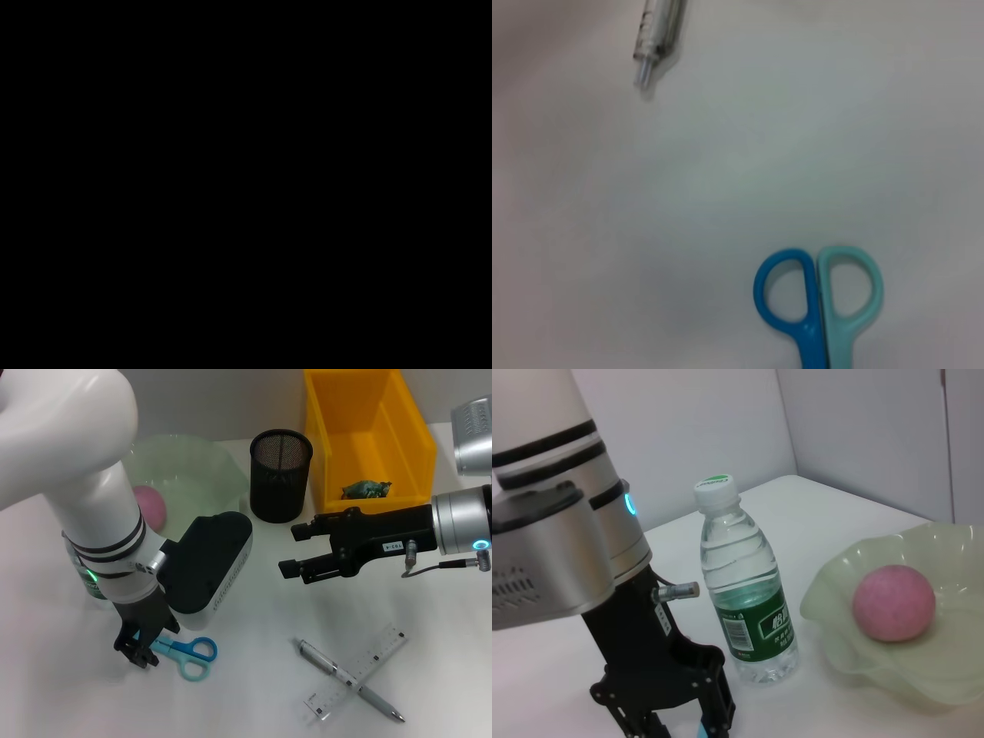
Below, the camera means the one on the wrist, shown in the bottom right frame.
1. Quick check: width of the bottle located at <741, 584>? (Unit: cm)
5.8 cm
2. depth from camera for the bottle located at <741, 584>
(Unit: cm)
35.7 cm
